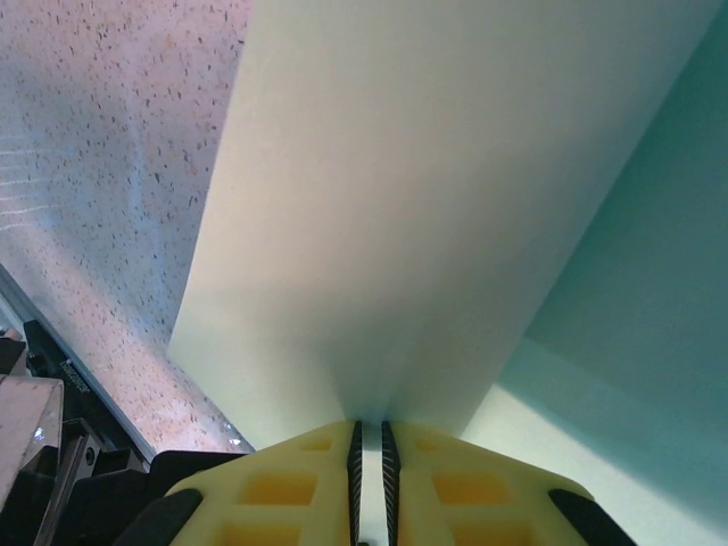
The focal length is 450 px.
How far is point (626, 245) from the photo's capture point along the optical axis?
0.079 metres

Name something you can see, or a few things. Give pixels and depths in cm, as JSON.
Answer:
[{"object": "paper", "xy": [432, 205], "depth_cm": 8.0}]

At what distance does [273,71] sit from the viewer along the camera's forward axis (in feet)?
0.312

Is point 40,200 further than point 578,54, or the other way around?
point 40,200

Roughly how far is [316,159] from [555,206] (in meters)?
0.048

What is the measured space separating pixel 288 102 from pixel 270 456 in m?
0.070

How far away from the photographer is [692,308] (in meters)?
0.075

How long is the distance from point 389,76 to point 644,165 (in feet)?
0.150

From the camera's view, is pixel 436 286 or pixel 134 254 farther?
pixel 134 254

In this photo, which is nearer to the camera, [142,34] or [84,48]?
[142,34]

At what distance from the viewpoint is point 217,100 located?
142 millimetres

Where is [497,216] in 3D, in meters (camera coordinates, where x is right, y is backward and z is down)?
(0.022, -0.075, -0.010)

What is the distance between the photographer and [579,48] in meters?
0.063

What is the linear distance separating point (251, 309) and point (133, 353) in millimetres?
180

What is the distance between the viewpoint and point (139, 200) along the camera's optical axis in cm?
20.0

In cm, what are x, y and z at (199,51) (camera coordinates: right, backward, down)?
(-5.3, -14.2, -7.3)

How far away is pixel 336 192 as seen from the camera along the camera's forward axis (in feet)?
0.302

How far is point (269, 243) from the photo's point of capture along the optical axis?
109 mm
